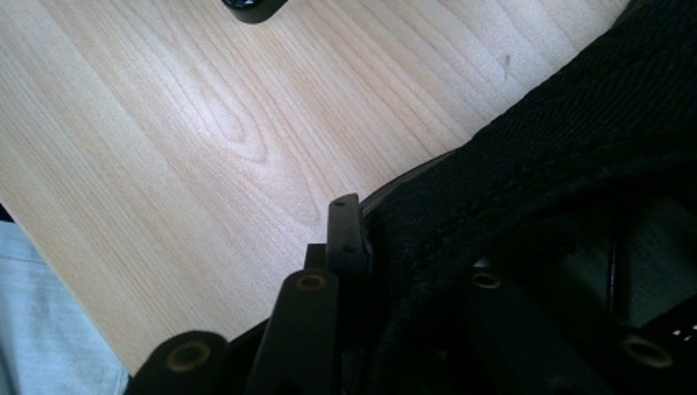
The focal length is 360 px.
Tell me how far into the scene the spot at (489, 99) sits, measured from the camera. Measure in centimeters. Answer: 14.6 cm.
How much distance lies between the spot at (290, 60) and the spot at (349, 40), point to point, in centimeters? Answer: 2.7 cm.
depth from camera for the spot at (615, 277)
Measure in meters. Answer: 0.124 m.
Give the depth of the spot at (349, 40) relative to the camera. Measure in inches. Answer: 6.0 in.
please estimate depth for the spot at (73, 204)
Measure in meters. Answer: 0.173 m.
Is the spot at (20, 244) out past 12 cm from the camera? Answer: Yes.
